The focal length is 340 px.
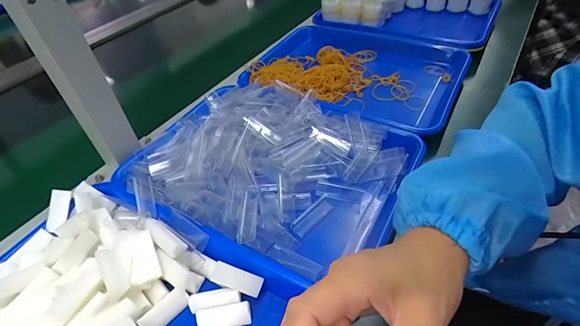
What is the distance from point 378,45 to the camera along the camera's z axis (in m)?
0.615

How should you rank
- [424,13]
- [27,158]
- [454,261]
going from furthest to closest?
[27,158] → [424,13] → [454,261]

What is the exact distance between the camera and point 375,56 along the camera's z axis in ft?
2.019

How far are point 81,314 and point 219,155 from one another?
0.199m

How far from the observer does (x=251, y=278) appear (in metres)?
0.308

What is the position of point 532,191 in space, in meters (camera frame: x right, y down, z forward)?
(0.185, 0.022, 0.258)

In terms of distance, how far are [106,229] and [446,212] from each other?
32.5 cm

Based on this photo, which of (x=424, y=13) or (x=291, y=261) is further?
(x=424, y=13)

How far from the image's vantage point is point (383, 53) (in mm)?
596

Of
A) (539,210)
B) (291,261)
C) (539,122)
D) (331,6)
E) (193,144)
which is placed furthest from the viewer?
(331,6)

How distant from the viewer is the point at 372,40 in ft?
2.044

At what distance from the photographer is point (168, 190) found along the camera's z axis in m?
0.369

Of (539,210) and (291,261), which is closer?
(539,210)

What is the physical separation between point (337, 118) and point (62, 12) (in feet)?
1.041

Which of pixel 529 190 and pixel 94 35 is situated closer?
pixel 529 190

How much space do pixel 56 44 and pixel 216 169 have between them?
20.2 cm

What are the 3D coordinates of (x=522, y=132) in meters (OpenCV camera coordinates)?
(0.190, -0.025, 0.277)

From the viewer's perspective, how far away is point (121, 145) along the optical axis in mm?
434

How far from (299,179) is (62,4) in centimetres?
29.3

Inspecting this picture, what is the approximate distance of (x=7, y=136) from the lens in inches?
41.39

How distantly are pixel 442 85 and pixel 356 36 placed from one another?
0.193 meters

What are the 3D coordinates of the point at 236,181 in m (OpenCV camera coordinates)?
(-0.061, 0.021, 0.381)

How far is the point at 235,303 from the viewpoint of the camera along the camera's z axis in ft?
0.987
